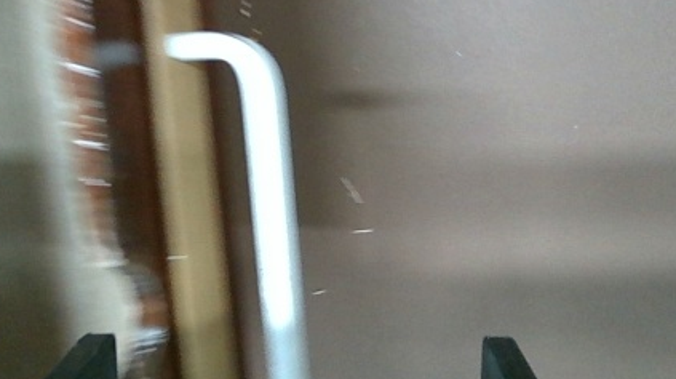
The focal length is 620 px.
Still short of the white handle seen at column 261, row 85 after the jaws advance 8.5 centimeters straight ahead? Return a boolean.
False

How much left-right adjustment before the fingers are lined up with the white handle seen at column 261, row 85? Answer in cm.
Left: 1.4 centimeters

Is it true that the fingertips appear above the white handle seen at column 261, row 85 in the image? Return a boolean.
False

